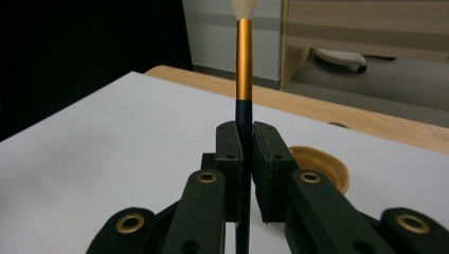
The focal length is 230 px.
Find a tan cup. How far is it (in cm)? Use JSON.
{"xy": [320, 163], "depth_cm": 25.6}
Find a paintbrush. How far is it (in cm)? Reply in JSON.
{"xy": [244, 68], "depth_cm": 9.8}
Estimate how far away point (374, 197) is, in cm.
28.2
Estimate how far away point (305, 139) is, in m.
0.374
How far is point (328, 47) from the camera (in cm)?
133.8
